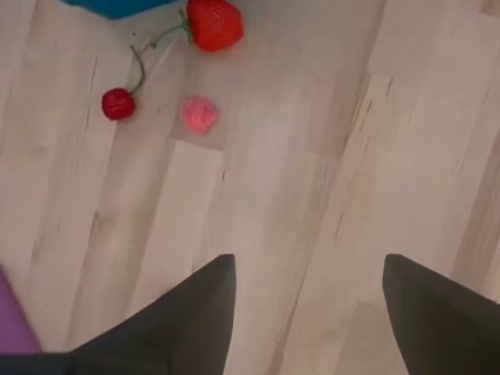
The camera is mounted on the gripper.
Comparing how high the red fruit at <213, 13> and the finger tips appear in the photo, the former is higher.
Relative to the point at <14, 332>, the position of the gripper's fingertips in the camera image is higher.
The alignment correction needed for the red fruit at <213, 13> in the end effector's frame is 5.9 cm to the left and 8.2 cm up.
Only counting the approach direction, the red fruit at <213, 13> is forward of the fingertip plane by 21.5 cm.
